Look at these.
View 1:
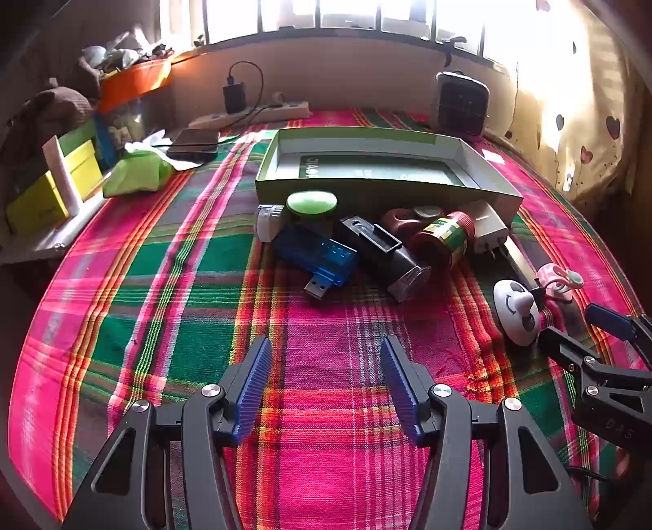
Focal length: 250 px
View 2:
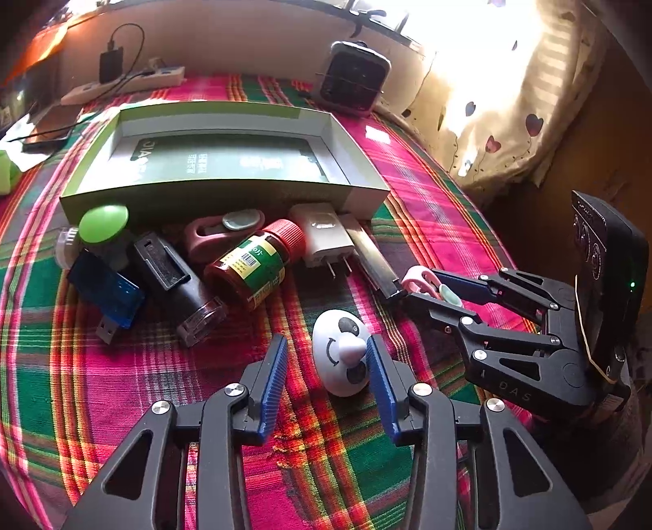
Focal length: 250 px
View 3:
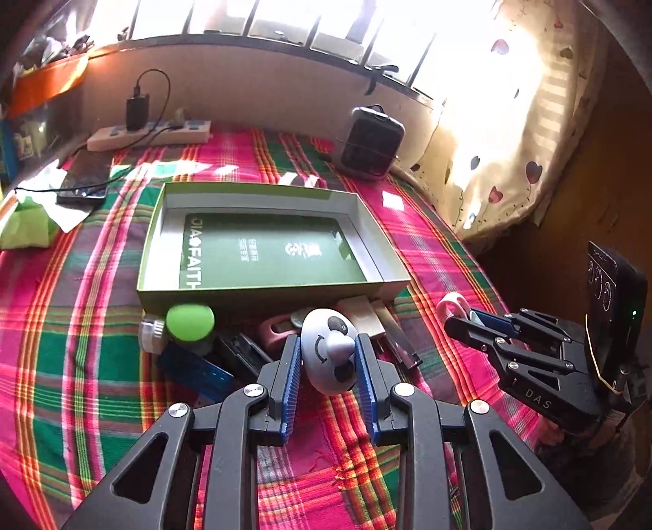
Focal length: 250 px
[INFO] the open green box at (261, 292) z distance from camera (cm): 17.8
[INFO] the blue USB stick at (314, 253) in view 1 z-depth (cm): 15.0
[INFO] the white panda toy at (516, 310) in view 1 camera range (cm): 11.5
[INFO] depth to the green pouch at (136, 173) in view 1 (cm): 22.2
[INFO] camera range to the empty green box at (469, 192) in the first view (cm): 17.6
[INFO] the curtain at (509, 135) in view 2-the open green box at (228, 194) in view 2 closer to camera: open green box
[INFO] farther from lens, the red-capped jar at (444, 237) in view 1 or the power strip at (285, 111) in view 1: power strip
